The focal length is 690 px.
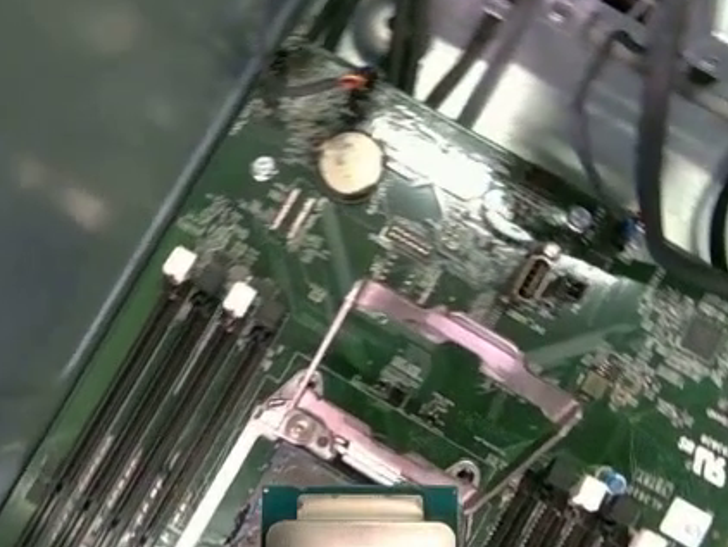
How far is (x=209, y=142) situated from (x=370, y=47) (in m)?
0.068

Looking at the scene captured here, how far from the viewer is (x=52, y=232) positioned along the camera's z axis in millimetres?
150

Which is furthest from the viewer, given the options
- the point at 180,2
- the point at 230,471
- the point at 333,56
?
the point at 333,56

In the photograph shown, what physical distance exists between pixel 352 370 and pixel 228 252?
0.054 m

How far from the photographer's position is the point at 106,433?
8.04 inches

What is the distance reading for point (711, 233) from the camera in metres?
0.229

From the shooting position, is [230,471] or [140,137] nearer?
[140,137]

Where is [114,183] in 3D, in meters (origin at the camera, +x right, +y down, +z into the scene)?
(-0.062, -0.022, 0.168)

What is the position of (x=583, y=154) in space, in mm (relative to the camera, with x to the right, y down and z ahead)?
(74, -40, 239)

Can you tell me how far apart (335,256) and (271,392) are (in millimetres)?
47

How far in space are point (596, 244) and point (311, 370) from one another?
3.86 inches

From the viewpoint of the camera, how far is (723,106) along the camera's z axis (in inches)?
9.54

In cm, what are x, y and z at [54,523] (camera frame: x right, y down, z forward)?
(-9.5, 7.7, 20.0)

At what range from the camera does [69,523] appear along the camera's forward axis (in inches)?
7.85

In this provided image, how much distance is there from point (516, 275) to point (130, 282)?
0.396ft

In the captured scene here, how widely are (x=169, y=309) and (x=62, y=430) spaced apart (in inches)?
1.98

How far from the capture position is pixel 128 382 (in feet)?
0.665

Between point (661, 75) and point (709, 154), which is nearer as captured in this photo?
point (661, 75)

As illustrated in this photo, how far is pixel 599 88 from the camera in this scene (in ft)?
0.796

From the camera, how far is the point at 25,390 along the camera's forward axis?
18.0 centimetres

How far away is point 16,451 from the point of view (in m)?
0.195

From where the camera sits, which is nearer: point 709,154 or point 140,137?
point 140,137

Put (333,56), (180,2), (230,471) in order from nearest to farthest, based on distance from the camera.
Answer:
1. (180,2)
2. (230,471)
3. (333,56)
